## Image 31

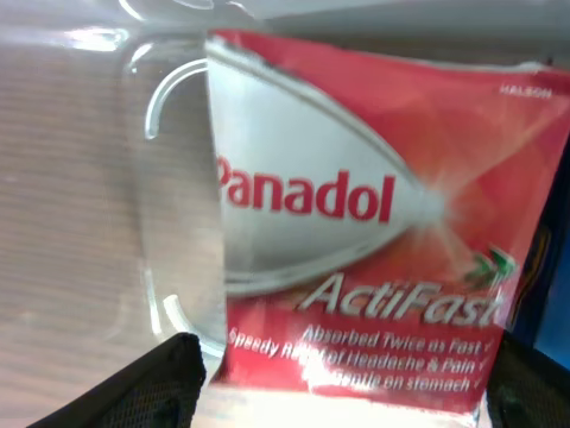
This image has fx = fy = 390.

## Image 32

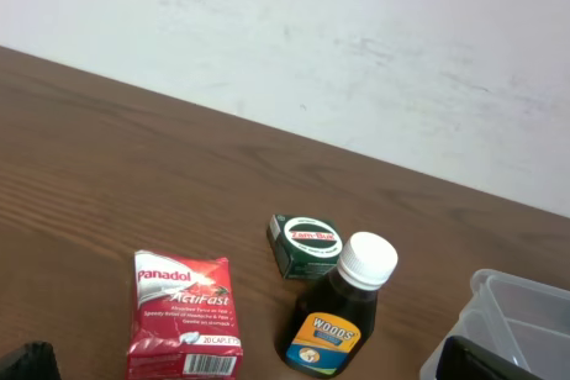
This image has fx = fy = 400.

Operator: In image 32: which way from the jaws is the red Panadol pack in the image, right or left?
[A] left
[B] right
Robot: A
